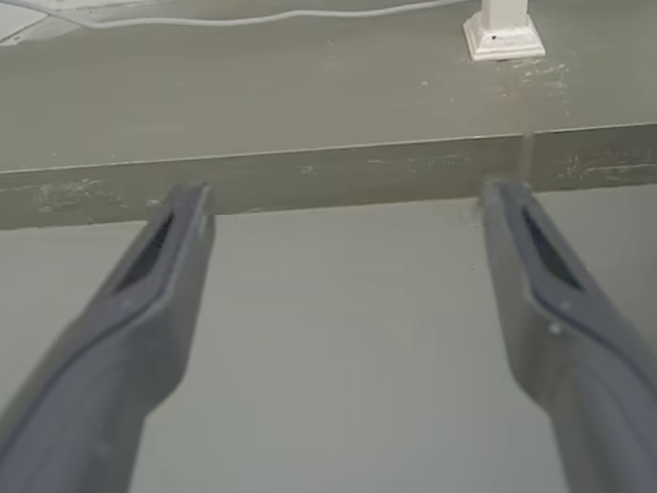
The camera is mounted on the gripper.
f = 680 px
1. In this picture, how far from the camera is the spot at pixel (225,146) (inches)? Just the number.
24.6
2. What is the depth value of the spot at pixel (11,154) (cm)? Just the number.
65.4
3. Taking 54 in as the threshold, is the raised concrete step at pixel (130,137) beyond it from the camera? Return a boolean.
False
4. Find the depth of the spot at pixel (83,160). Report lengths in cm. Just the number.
63.4
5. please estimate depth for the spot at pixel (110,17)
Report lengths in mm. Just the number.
854
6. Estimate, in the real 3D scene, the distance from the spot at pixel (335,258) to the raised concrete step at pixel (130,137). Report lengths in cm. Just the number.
23.6
